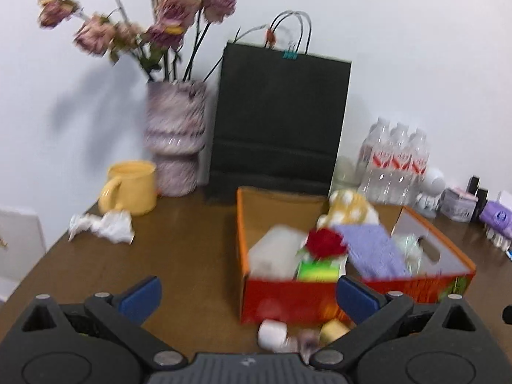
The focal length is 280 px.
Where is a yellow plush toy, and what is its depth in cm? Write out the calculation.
Pixel: (349, 207)
Edge pixels: (345, 189), (348, 224)
Size in pixels = √((348 - 345)² + (224 - 189)²) = 35 px
Actual size ≈ 5.6 cm
Distance = focal length · actual size / size in pixels = 280 · 5.6 / 35 = 44.8 cm
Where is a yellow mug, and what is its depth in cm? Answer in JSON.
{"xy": [131, 187], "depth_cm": 45.5}
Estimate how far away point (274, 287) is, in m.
0.252
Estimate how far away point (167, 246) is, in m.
0.404
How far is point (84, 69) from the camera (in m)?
0.545
